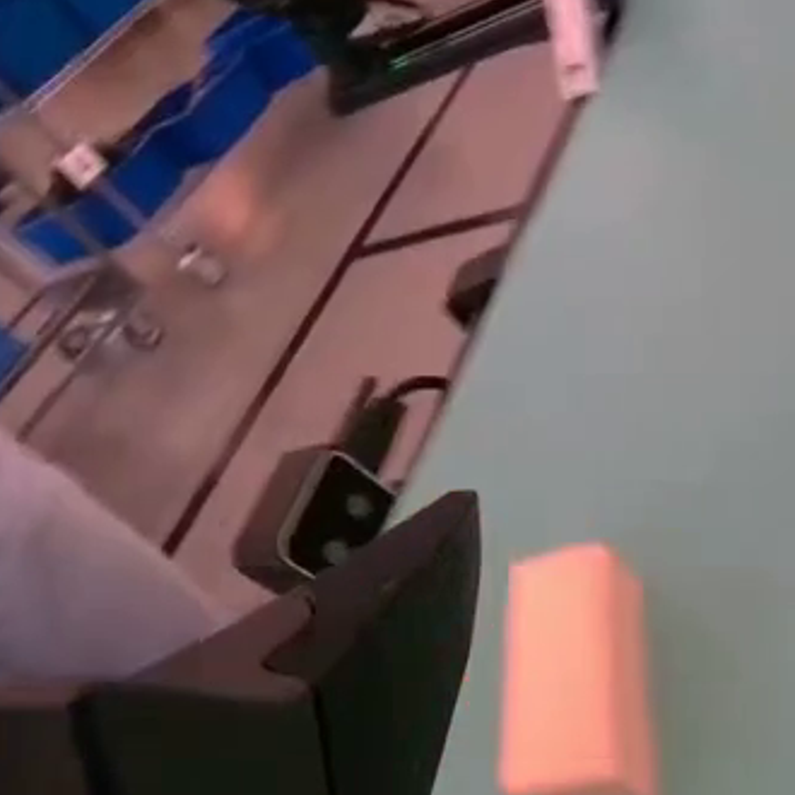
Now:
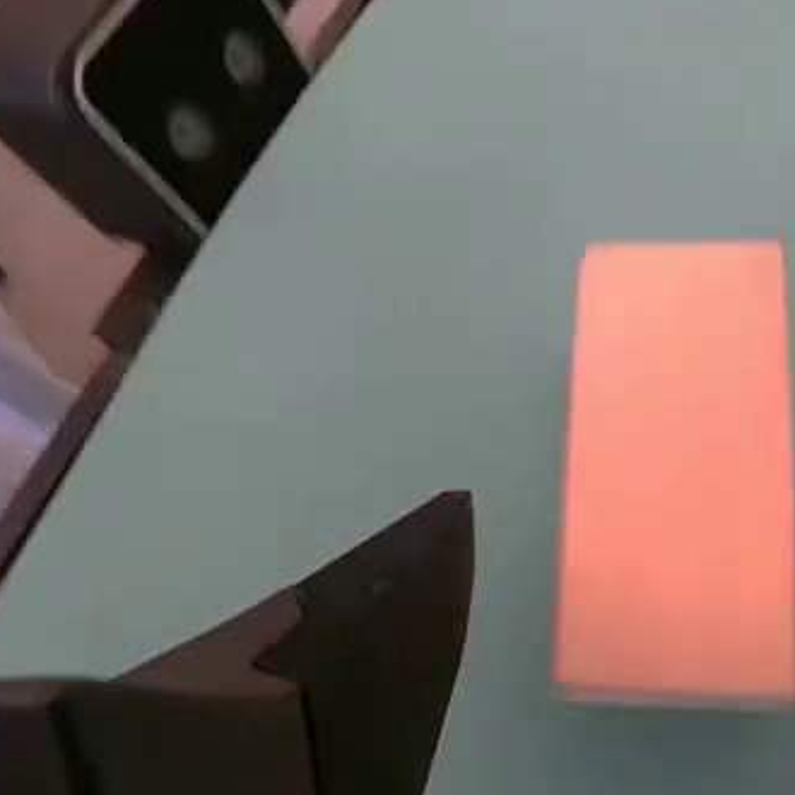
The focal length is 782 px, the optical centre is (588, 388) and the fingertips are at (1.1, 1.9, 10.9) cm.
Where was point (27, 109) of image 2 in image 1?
[268, 568]
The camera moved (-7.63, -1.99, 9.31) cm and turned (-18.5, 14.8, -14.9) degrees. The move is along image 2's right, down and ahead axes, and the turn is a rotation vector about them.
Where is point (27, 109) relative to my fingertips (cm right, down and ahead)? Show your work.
Match in image 1: (268, 568)
Lens distortion: too large to triangulate
Depth ≈ 13.4 cm
Right of the camera = (x − centre x) × depth ÷ focal length = (27 − 588) × 13.4 ÷ 782 = -9.6 cm
Down from the camera = (y − centre y) × depth ÷ focal length = (109 − 388) × 13.4 ÷ 782 = -4.8 cm
Offset = (right, down, depth) − fingertips = (-9.6, -4.8, 13.4) − (1.1, 1.9, 10.9) = (-10.7, -6.7, 2.5) cm
Is that point where the fingertips would close? no
